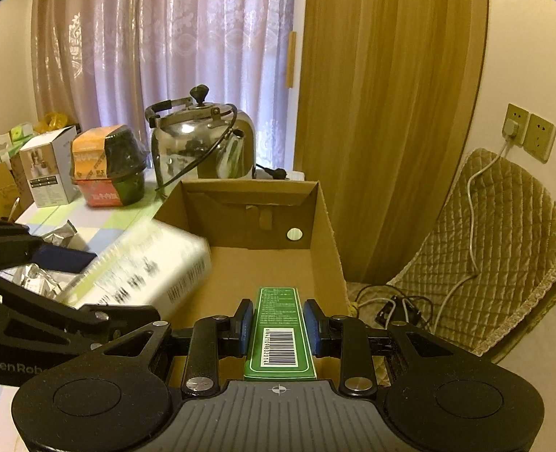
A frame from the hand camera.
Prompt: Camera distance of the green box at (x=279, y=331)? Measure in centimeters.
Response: 11.0

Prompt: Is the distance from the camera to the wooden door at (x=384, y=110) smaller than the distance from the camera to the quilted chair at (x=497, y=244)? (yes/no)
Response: No

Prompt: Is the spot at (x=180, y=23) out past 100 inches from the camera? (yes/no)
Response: No

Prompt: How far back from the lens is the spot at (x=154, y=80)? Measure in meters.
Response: 1.280

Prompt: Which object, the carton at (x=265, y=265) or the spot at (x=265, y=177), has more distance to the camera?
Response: spot at (x=265, y=177)

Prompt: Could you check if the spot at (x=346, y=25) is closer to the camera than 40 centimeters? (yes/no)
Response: No

